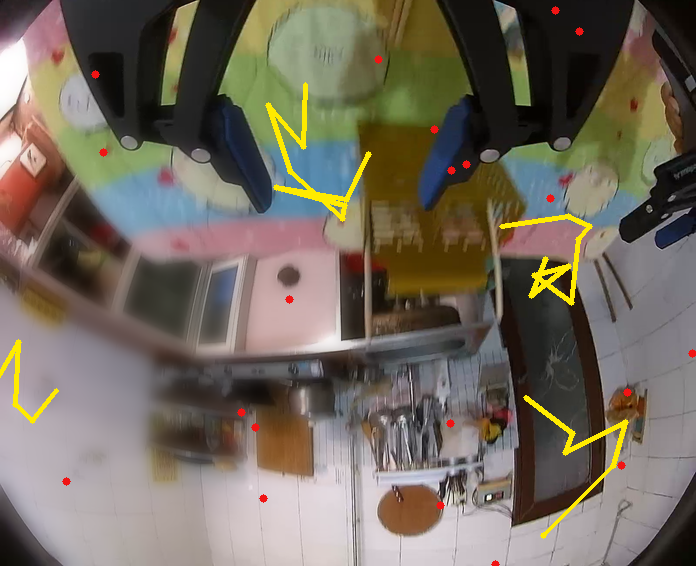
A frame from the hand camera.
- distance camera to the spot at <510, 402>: 46 in.
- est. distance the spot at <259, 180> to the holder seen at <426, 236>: 8 in.
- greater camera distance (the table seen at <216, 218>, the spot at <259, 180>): The table seen at <216, 218>.
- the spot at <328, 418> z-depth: 47 in.
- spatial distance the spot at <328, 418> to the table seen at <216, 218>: 45 in.
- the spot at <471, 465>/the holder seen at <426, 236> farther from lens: The spot at <471, 465>.
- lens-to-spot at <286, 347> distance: 48 in.
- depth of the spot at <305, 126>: 10 in.
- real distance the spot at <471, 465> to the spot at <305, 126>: 59 in.
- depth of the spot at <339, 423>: 56 in.
